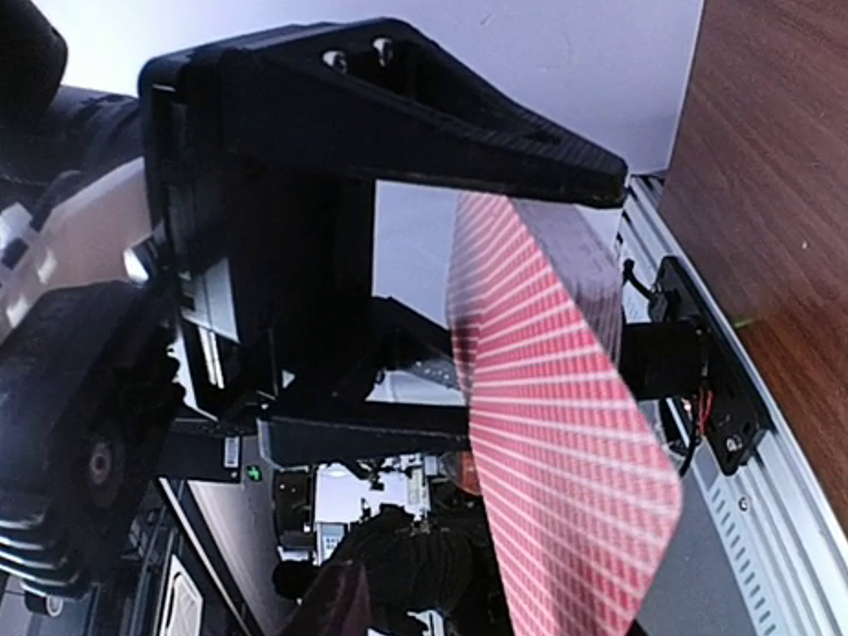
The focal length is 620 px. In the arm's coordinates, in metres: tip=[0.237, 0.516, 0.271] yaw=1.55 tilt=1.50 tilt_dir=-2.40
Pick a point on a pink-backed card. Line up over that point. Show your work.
Pink-backed card: at (579, 482)
Where the gripper would land: (458, 596)
Error right in the image ~ 0.024 m
Error up in the image ~ 0.017 m
Image right, in the arm's axes = (cos(yaw), sin(yaw)) = (cos(1.55), sin(1.55)) = (0.021, 1.000)
Image up, in the arm's axes = (-sin(yaw), cos(yaw)) = (-1.000, 0.021)
Move = error right * image right + error up * image up = 0.024 * (0.021, 1.000) + 0.017 * (-1.000, 0.021) = (-0.016, 0.024) m
New position = tip + move = (0.237, 0.516) + (-0.016, 0.024) = (0.221, 0.540) m
Length of the move = sqrt((-0.016)**2 + 0.024**2) = 0.029 m
Lined up already (within 0.02 m)? 0.029 >= 0.02, so no
